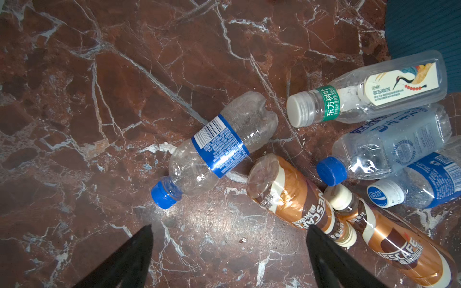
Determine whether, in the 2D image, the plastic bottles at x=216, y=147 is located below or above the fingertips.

above

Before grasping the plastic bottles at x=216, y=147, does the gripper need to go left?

yes

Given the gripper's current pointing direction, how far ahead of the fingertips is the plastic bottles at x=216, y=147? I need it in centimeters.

8.2

